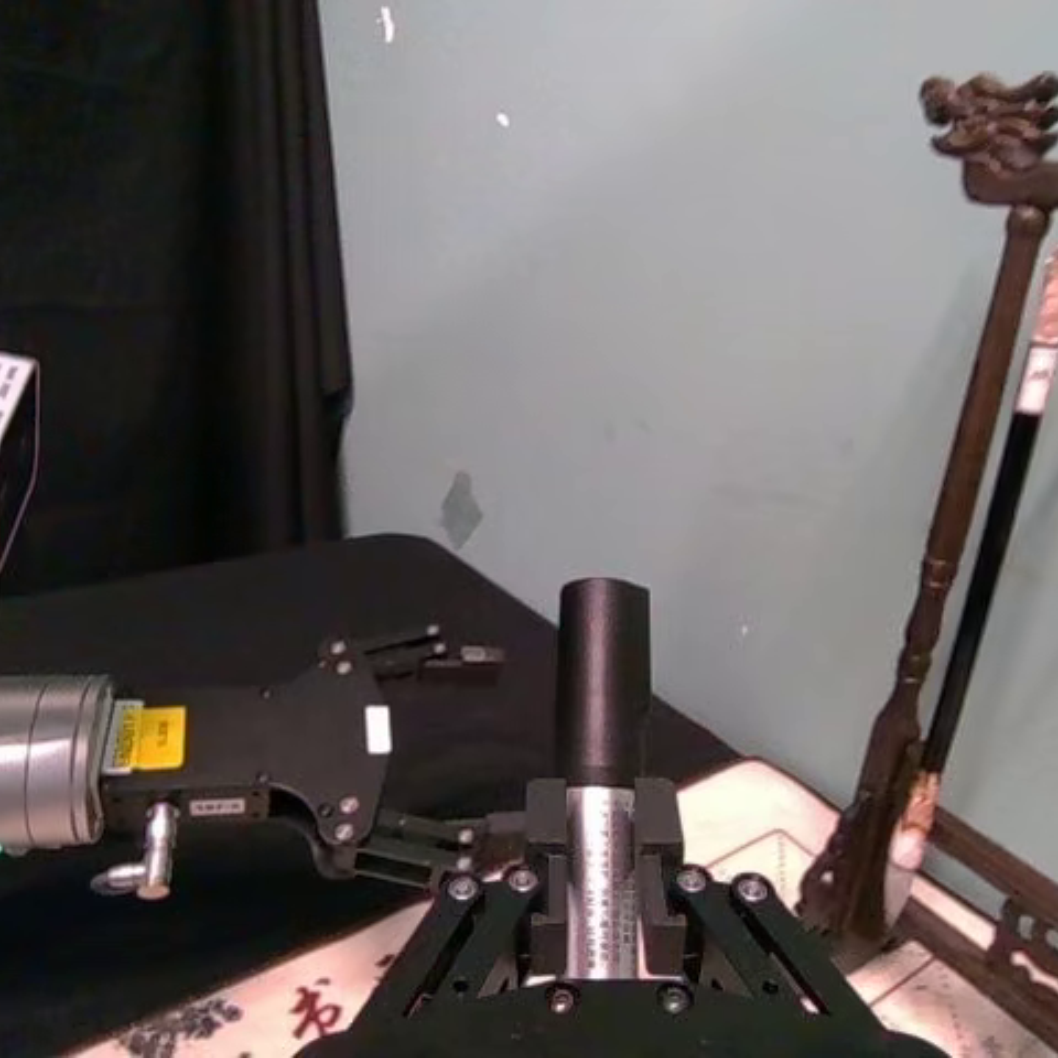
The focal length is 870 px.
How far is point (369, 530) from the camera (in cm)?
88.8
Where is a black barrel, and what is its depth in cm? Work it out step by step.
Position in the image: (605, 627)
Opposite edges: (602, 578), (602, 785)
Apparent size = 785 - 578 = 207 px
Actual size ≈ 4.1 cm
Distance from the camera = focal length * actual size / apparent size = 870 * 4.1 / 207 = 17.2 cm
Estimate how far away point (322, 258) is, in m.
0.81
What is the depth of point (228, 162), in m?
0.77
